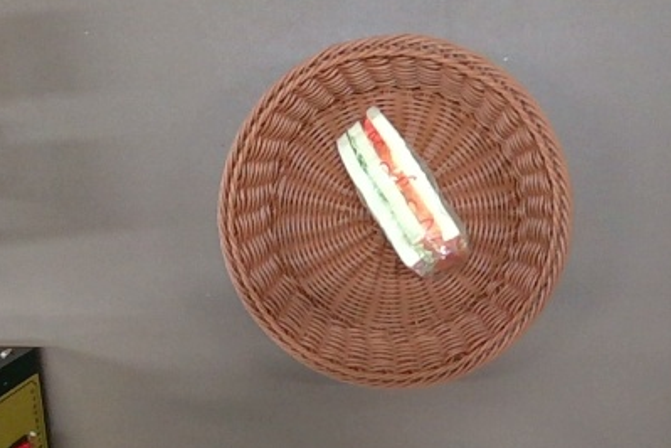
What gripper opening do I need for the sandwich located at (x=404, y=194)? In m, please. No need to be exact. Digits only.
0.05
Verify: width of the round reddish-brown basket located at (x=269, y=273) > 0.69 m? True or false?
False
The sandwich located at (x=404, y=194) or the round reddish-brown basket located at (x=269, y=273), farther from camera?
round reddish-brown basket
